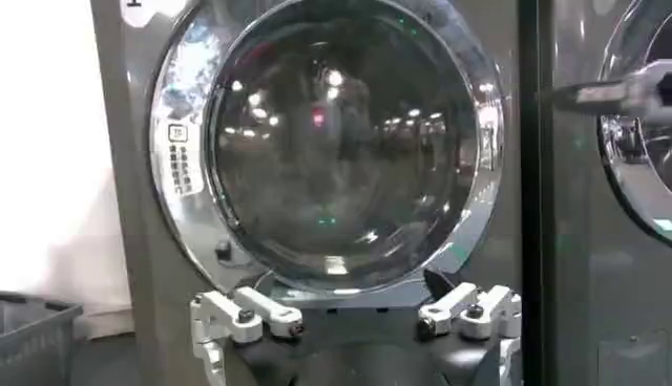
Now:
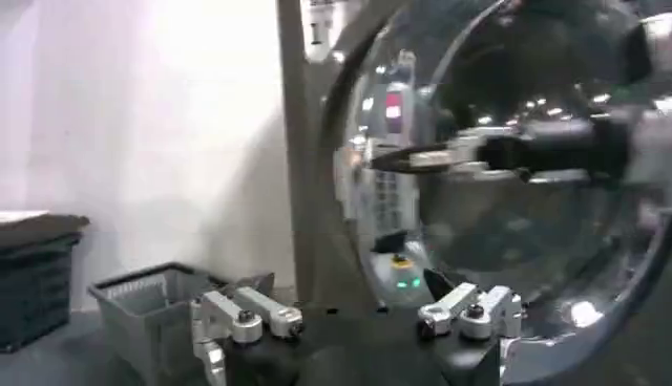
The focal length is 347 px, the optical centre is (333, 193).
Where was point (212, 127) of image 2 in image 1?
[54, 124]
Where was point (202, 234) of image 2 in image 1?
[45, 253]
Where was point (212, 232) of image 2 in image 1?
[60, 249]
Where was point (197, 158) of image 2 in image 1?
[35, 161]
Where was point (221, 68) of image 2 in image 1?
[62, 54]
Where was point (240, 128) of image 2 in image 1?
[93, 125]
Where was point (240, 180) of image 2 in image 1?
[96, 186]
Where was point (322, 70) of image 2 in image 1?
[145, 38]
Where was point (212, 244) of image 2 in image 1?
[60, 264]
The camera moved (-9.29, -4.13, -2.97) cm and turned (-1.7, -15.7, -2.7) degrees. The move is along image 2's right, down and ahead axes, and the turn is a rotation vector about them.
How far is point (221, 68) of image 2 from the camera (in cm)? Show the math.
In image 1: (62, 54)
Lens distortion: small
Without the rotation = (62, 54) rotated by (1.7, 15.7, 2.7) degrees = (194, 55)
Shift in x = 194 - 221 = -27 px
Pixels from centre = 194 - 333 = -139 px
Depth = (focal length * move right - pixels from centre * move ahead) / shift = (347 * (-9.29) - (-139) * (-2.97)) / (-27) = (-3223.63 - 412.83) / (-27) = -3636.46 / (-27) = 134.7 cm
